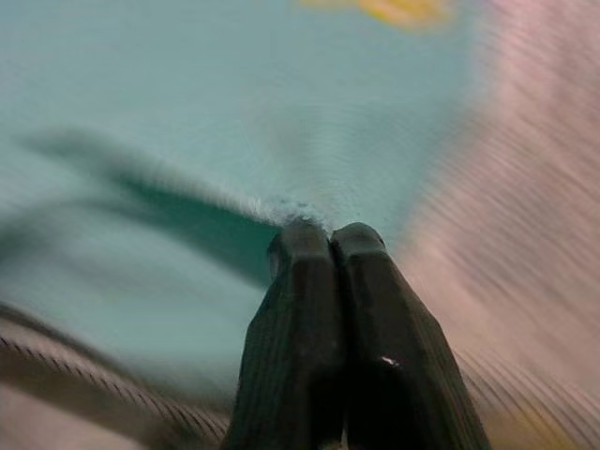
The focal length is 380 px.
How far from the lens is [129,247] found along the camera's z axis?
0.366 ft

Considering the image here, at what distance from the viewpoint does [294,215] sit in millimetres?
111

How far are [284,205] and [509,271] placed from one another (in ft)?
0.30

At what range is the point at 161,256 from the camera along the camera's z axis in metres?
0.11

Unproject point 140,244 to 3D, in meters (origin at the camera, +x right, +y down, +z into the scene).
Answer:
(-0.047, 0.006, 0.112)

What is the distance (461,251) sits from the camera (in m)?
0.14

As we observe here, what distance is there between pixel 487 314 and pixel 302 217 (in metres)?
0.08

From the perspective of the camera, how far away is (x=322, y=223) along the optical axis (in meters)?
0.11

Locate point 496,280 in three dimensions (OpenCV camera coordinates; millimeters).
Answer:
(72, 22, 142)

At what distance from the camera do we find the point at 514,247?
0.493 ft

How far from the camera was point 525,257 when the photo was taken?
0.488 feet

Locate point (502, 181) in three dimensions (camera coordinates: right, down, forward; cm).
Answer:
(8.7, -1.8, 16.6)

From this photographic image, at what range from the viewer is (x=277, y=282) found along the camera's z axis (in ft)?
0.24

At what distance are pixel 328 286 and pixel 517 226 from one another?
0.399ft

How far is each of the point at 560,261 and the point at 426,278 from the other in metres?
0.06

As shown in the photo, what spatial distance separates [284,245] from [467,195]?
4.06 inches

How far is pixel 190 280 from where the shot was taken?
108 mm

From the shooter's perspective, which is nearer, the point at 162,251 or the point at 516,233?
the point at 162,251
